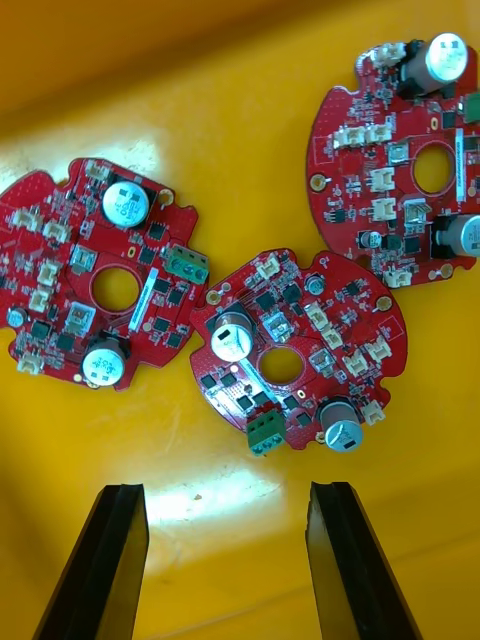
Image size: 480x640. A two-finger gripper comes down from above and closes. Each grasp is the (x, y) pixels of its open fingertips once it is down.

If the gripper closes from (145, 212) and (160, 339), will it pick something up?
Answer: No

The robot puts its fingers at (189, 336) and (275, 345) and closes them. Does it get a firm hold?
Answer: Yes

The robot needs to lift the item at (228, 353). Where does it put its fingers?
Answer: [[188, 329], [279, 330]]

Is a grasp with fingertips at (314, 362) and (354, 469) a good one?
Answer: Yes

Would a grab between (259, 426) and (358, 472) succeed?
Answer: No

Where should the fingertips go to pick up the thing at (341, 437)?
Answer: [[295, 430], [378, 402]]

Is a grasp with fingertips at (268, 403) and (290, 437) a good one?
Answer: Yes

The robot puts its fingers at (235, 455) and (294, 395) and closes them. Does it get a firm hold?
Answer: Yes

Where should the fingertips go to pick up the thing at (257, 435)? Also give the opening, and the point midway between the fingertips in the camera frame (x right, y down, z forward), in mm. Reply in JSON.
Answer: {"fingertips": [[246, 404], [283, 450]], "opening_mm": 31, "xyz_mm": [16, 53, 178]}

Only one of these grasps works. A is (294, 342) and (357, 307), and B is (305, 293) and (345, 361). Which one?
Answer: A

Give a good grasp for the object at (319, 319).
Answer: [[295, 343], [356, 305]]

